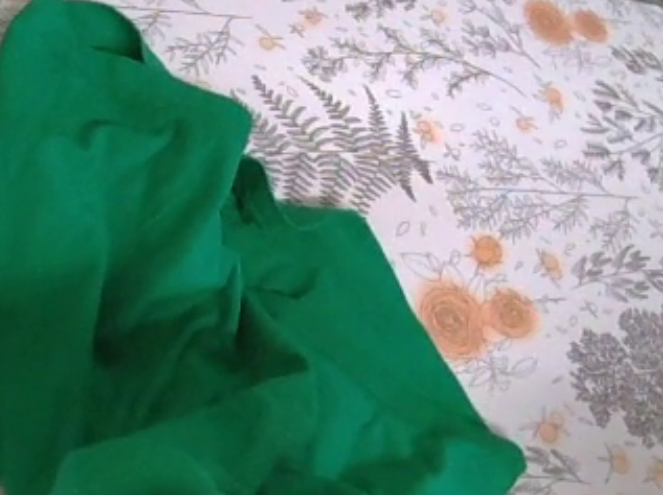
closest between the point at <310, 92> and the point at <505, 105>:
The point at <310, 92>
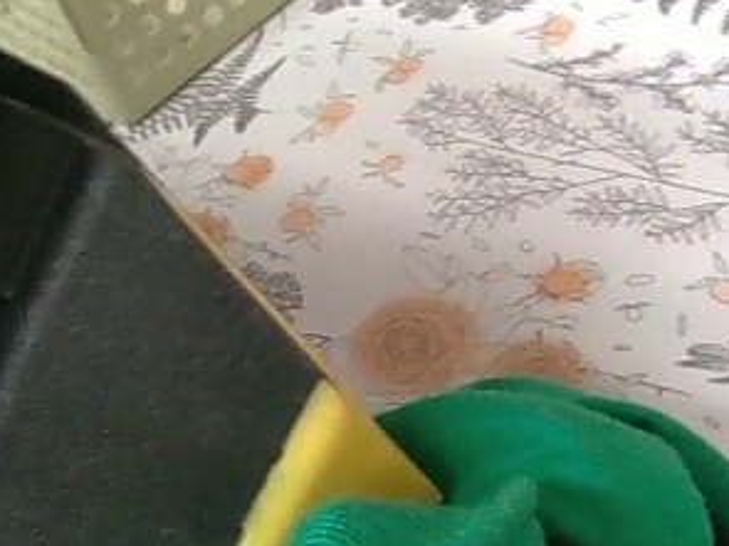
closest between the point at <275, 28> and the point at <638, 258>:
The point at <638, 258>
